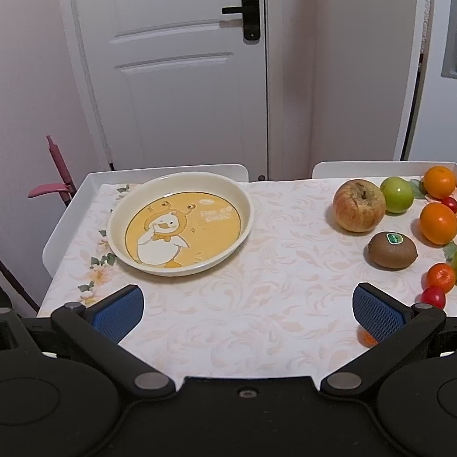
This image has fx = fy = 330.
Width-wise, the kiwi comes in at 46 mm.
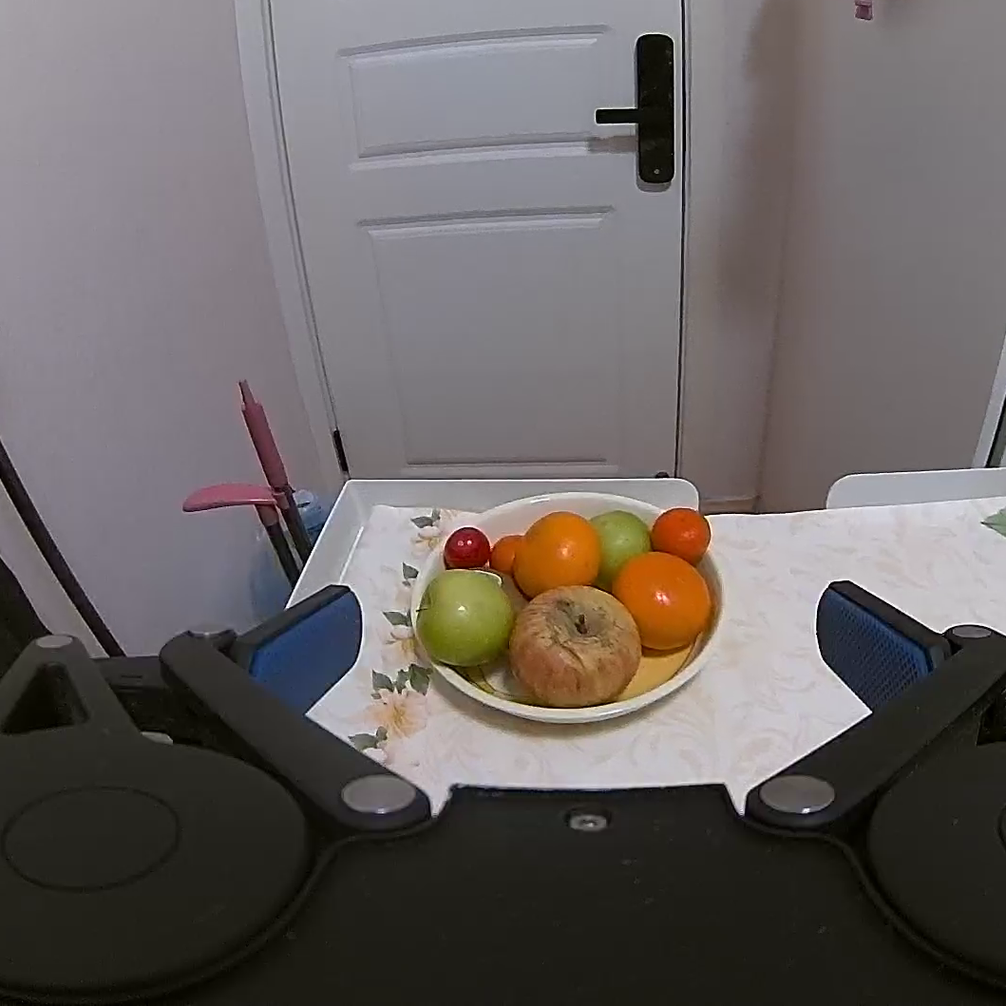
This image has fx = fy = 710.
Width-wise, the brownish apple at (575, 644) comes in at 70 mm.
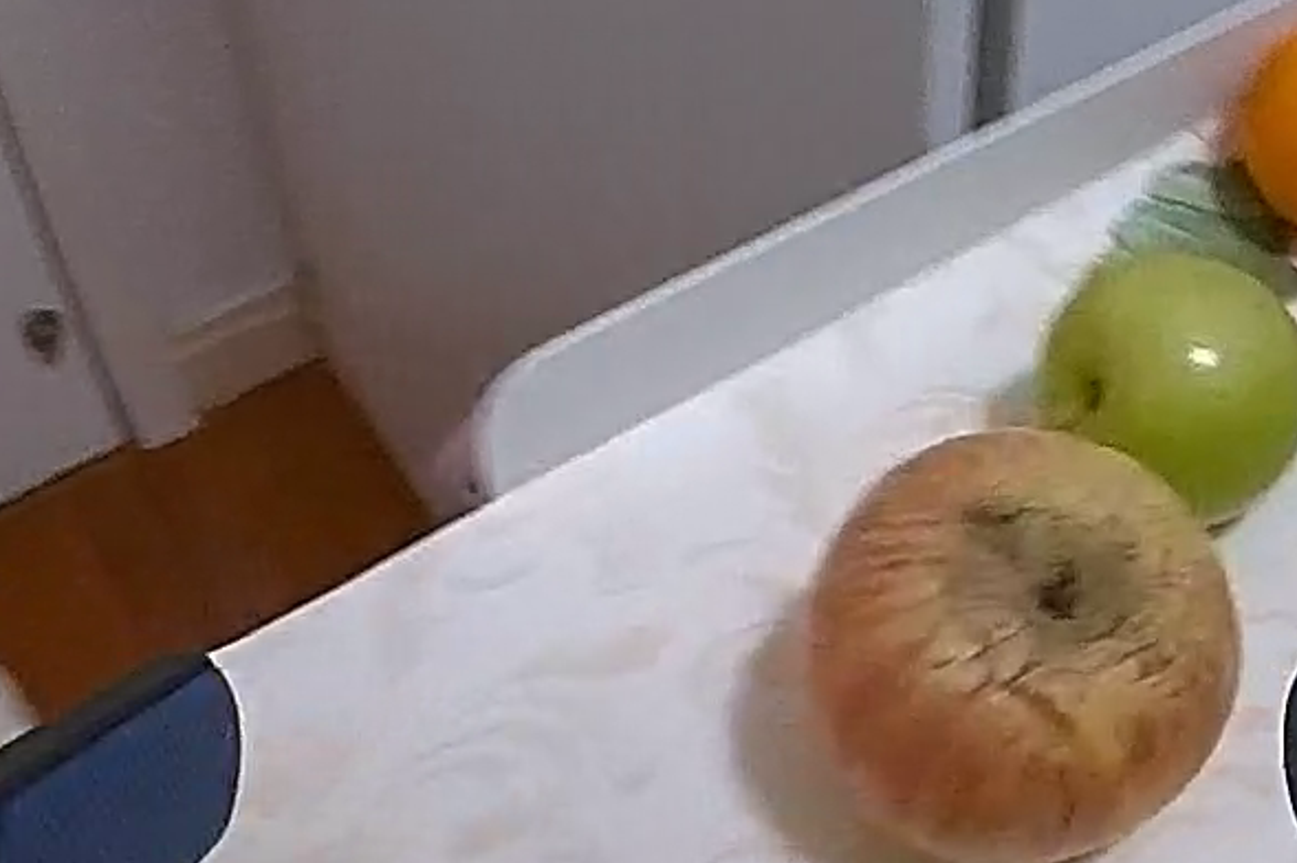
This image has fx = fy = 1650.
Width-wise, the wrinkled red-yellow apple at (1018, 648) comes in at 68 mm.
